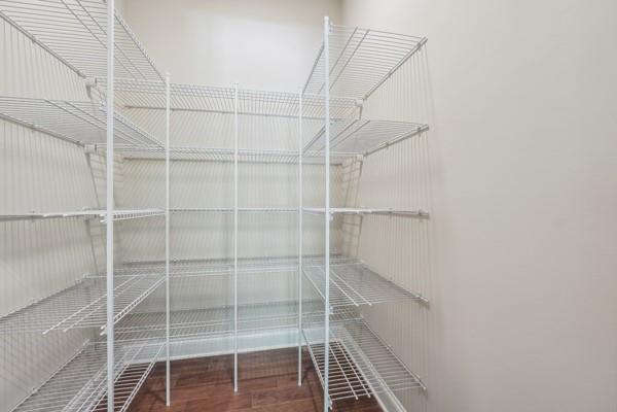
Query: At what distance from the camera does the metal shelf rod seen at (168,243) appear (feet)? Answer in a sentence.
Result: The metal shelf rod seen at (168,243) lies at roughly 5.5ft from the camera.
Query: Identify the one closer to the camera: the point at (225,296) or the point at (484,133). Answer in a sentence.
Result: In the comparison between the point at (225,296) and the point at (484,133), the closer to the camera is the point at (484,133).
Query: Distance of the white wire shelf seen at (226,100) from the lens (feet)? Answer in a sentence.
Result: The white wire shelf seen at (226,100) has a depth from the camera of 6.5ft.
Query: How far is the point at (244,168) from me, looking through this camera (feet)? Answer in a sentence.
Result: The point at (244,168) is at a depth of 6.8ft.
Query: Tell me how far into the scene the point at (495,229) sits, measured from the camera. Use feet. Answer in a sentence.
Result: The point at (495,229) is at a depth of 3.3ft.
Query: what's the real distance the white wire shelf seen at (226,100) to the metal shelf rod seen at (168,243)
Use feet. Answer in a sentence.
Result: The estimated distance from the metal shelf rod seen at (168,243) to the white wire shelf seen at (226,100) is 3.1ft.
